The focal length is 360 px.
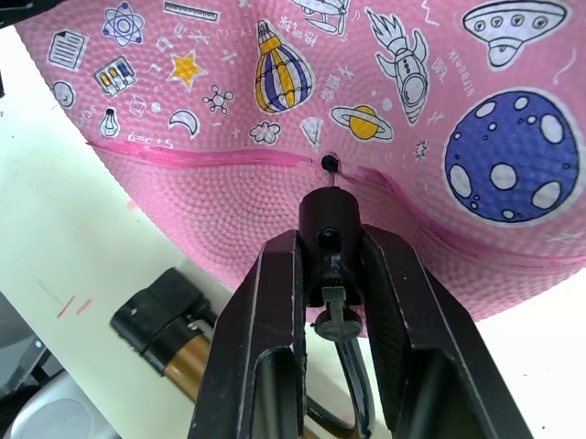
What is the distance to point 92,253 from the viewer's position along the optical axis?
0.24m

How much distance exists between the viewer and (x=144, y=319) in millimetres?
209

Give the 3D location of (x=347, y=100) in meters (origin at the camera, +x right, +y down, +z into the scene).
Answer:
(0.016, -0.035, 0.108)

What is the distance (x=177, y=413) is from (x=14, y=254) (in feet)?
0.54

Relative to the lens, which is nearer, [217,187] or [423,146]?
[423,146]

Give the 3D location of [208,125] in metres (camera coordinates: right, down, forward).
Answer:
(-0.026, -0.028, 0.112)

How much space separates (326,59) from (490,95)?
2.10 inches

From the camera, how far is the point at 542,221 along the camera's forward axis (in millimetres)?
65

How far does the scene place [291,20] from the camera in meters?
0.11

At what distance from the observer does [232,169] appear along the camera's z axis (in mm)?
117

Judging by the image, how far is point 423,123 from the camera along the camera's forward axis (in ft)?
0.29

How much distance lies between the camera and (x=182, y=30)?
0.337ft

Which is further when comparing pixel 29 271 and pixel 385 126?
pixel 29 271

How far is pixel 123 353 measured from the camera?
23.2cm

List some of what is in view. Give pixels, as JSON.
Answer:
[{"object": "needle", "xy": [329, 183]}]

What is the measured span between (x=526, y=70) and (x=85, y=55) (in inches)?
4.28

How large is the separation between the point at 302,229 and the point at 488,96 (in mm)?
51

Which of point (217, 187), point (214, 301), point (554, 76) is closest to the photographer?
point (554, 76)
